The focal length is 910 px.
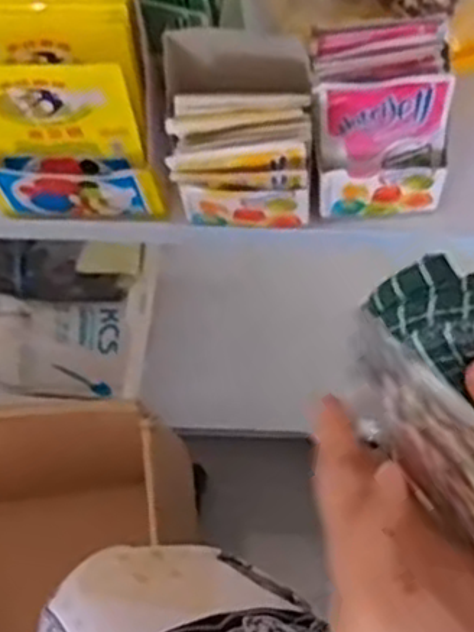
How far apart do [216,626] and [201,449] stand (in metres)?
0.599

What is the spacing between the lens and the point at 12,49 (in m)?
0.572

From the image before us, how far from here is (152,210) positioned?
0.631 meters

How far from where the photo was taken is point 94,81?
55.2cm

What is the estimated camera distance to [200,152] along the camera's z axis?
1.788 feet

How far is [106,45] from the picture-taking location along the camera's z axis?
0.563m

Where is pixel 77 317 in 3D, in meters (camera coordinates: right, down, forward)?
(-0.160, 0.005, 0.960)

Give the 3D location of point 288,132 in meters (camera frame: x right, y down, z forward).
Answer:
(0.031, -0.103, 0.550)

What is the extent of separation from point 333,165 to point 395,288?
24.2 cm

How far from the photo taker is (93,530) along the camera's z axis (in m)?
0.997

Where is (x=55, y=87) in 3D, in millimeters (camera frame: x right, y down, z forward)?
(-100, -125, 556)

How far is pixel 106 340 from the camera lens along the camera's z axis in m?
0.968

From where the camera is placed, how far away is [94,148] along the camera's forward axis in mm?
599

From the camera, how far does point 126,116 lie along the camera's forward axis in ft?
1.886
